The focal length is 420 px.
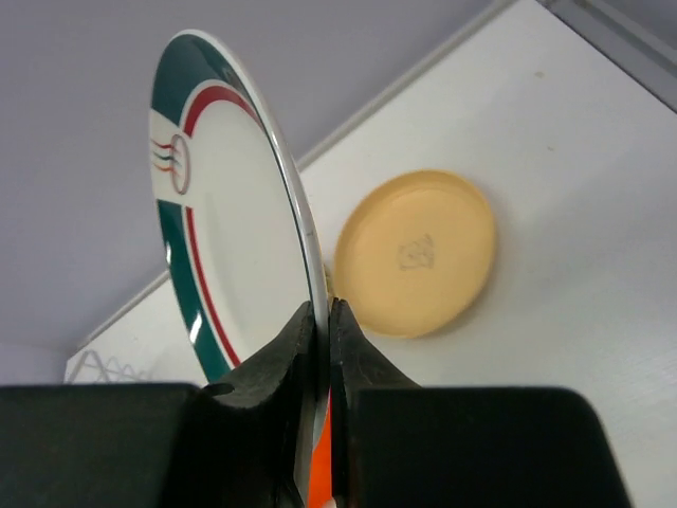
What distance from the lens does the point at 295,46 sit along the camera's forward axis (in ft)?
1.759

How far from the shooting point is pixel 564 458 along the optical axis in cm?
3.1

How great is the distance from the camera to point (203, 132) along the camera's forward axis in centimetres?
21.6

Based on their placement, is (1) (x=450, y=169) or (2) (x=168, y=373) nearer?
(1) (x=450, y=169)

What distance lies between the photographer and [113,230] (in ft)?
2.330

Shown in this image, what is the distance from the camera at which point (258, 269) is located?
0.730 ft

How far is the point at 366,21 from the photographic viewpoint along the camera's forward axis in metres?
0.534

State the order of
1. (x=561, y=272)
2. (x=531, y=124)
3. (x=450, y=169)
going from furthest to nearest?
(x=450, y=169)
(x=531, y=124)
(x=561, y=272)

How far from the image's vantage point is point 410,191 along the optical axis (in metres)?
0.502

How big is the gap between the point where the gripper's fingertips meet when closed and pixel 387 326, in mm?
319

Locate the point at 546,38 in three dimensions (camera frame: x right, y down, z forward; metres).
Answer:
(0.239, -0.254, 0.481)

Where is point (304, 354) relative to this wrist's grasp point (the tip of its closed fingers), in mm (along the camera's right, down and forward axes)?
(-3, 3, -51)

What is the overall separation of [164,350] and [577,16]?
29.67 inches

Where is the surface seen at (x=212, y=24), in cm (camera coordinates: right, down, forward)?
(-15.2, -27.4, 48.9)

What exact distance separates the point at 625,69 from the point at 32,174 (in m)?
0.746

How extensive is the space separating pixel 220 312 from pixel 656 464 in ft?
1.064

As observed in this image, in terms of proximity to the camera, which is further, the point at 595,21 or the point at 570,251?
the point at 595,21

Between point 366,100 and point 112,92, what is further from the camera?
point 366,100

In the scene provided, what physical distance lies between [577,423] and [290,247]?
0.540ft

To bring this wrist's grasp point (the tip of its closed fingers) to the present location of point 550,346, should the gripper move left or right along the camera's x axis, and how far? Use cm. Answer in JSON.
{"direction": "right", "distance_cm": 18.8}

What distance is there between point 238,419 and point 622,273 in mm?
392

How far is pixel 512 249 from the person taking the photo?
41.4 centimetres

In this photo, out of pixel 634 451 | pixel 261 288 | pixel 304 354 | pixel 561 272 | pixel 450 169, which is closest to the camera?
pixel 304 354

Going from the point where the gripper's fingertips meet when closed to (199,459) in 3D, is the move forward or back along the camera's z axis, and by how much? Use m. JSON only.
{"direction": "back", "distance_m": 0.111}

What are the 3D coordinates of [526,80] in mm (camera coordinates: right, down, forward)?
(214, -203, 477)

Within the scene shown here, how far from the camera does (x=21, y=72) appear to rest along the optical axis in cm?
47.7

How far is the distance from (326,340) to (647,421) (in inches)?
12.27
